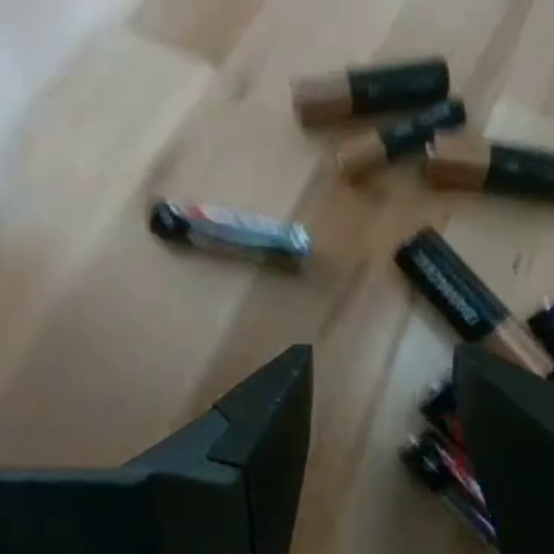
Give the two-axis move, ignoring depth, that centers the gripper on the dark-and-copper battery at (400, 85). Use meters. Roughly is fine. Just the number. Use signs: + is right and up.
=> (0.01, 0.06)
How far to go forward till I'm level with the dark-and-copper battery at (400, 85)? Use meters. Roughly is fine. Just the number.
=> 0.07
